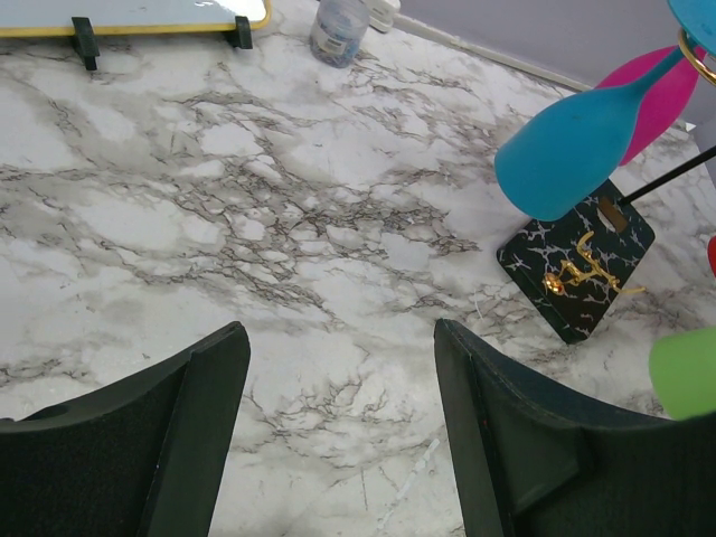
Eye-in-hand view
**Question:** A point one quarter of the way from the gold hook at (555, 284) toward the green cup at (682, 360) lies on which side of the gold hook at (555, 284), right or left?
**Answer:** Right.

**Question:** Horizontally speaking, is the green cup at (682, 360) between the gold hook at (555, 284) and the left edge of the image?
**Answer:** No.

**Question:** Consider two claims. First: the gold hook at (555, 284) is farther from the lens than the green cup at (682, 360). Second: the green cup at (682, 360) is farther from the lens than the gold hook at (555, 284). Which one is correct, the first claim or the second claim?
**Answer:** The first claim.

